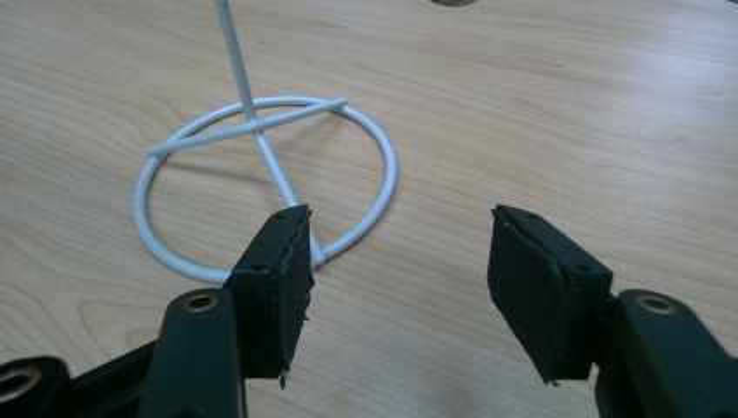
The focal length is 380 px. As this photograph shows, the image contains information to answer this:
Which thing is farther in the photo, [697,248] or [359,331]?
[697,248]

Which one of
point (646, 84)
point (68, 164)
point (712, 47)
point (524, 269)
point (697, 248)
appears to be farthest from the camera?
point (712, 47)

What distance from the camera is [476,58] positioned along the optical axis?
0.919 ft

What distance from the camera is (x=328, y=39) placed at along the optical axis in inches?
12.09

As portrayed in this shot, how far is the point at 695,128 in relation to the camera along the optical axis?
0.725 ft

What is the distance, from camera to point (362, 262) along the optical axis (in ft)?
0.54

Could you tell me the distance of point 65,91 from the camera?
265 mm

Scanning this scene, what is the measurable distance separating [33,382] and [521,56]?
12.27 inches

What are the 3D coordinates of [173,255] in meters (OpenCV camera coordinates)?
(-0.086, 0.021, 0.167)

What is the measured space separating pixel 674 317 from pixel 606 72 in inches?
10.22

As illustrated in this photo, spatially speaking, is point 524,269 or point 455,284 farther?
point 455,284

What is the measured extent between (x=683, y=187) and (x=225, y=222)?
0.23m

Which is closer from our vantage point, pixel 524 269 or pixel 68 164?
pixel 524 269

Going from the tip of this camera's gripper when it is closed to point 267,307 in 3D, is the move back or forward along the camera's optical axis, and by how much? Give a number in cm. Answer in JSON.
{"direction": "back", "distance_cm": 4.3}

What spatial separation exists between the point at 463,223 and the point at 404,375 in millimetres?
75

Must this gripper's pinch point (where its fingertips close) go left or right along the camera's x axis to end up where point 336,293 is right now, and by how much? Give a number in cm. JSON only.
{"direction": "left", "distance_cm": 2.2}

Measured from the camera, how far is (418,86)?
25.7 centimetres

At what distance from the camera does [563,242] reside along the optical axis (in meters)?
0.08

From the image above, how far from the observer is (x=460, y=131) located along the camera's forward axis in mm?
224

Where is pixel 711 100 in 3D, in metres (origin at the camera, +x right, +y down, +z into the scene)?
(0.218, -0.069, 0.239)

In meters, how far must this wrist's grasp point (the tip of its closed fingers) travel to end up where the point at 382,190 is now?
0.08

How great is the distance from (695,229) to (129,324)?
0.25m

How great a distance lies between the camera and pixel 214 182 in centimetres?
20.1

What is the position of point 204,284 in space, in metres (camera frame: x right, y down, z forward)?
(-0.070, 0.032, 0.161)

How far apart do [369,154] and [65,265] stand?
0.505 ft

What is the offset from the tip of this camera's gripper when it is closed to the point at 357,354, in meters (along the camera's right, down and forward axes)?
(-0.013, 0.047, 0.027)

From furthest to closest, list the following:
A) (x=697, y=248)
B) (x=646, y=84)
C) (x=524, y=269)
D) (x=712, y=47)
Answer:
(x=712, y=47) > (x=646, y=84) > (x=697, y=248) > (x=524, y=269)
